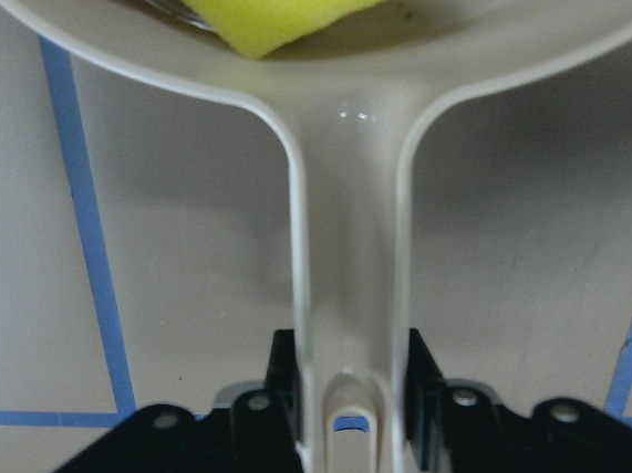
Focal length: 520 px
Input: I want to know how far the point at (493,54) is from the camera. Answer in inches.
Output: roughly 5.4 inches
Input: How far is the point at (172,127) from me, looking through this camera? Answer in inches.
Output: roughly 7.6 inches
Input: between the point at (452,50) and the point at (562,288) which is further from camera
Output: the point at (562,288)
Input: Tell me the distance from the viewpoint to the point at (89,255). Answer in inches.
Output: roughly 8.5 inches
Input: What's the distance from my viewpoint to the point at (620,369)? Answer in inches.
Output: roughly 9.5 inches
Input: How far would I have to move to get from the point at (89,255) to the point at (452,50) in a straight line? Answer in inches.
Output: roughly 6.4 inches
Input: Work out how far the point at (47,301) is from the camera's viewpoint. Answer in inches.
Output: roughly 8.9 inches
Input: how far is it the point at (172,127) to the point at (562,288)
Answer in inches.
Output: roughly 6.8 inches
